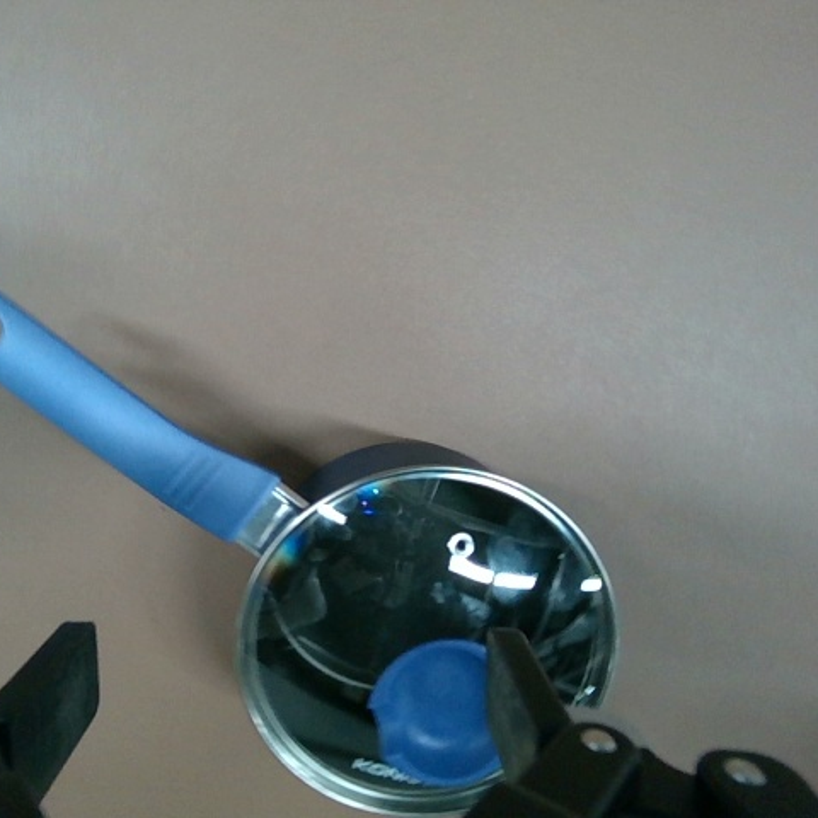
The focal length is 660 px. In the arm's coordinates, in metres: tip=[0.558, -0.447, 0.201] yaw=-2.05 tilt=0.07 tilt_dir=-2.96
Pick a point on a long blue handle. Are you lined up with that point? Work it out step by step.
Long blue handle: pixel (99, 420)
Where the gripper would land: (297, 525)
Offset right in the picture ~ -0.078 m
Offset up in the picture ~ 0.048 m
Picture right, in the arm's axes = (cos(yaw), sin(yaw)) = (cos(-2.05), sin(-2.05)) = (-0.461, -0.887)
Picture up, in the arm's axes = (-sin(yaw), cos(yaw)) = (0.887, -0.461)
Move = offset right * picture right + offset up * picture up = -0.078 * (-0.461, -0.887) + 0.048 * (0.887, -0.461) = (0.079, 0.047) m
Goal = tip + move = (0.558, -0.447) + (0.079, 0.047) = (0.637, -0.400) m
Distance to move = sqrt(0.079**2 + 0.047**2) = 0.092 m
Lined up (within 0.02 m)? 0.092 >= 0.02, so no
